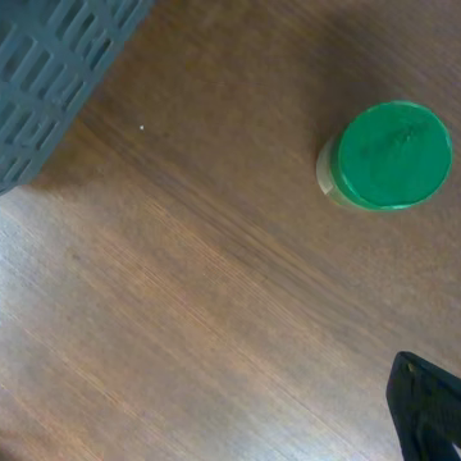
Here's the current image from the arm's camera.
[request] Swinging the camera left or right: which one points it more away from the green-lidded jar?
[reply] left
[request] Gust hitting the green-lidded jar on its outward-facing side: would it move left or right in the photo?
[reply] left
